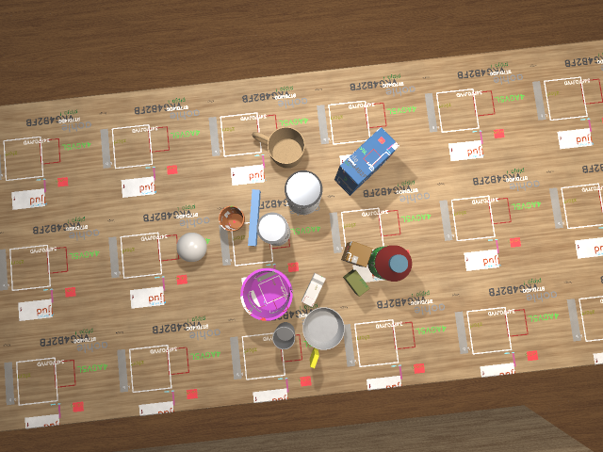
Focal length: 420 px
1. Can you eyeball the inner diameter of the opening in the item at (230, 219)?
about 4 centimeters
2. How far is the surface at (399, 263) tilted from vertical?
about 90 degrees
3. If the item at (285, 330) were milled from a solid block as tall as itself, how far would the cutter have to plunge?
about 6 centimeters
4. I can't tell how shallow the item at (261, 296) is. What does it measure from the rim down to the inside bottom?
about 7 centimeters
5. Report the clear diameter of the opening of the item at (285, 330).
about 4 centimeters
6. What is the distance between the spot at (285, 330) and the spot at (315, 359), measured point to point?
about 9 centimeters
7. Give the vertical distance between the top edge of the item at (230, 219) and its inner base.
about 5 centimeters
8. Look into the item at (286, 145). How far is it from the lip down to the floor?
about 6 centimeters
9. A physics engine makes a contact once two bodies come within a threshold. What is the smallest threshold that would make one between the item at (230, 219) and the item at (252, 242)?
about 1 centimeter
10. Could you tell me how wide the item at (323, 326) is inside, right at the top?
about 8 centimeters
